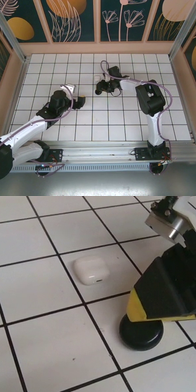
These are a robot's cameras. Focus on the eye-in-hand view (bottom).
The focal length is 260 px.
1. Give me the width of the smaller white rounded case at 91,270, please.
I'd put it at 45 mm.
2. Compute the depth of the round black charging case at 141,334 in camera coordinates.
Maybe 288 mm.
3. Can you tell how far the smaller white rounded case at 91,270 is from the camera?
Somewhere near 348 mm.
